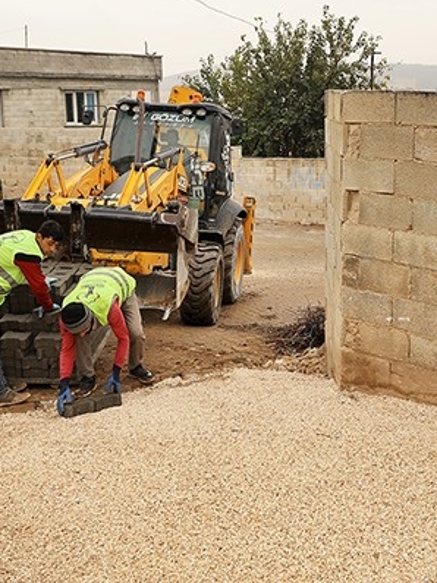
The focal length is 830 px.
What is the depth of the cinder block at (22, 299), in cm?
741.0
